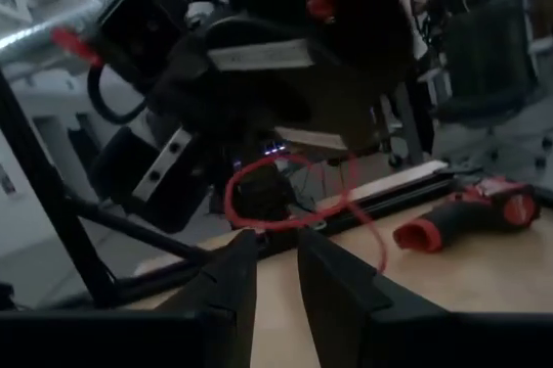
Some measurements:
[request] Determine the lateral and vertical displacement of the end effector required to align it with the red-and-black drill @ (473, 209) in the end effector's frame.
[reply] right by 29.7 cm; down by 13.0 cm
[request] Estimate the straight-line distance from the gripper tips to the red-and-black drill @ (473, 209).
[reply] approx. 44.8 cm
